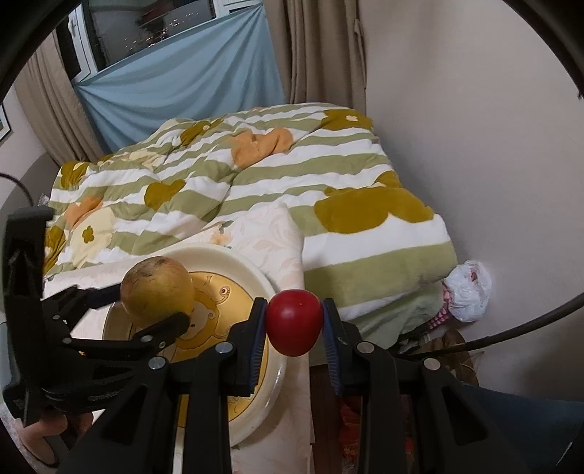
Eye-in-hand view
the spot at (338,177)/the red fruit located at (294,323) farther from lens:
The spot at (338,177)
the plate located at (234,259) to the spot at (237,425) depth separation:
7.3 cm
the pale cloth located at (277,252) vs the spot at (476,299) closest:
The pale cloth located at (277,252)
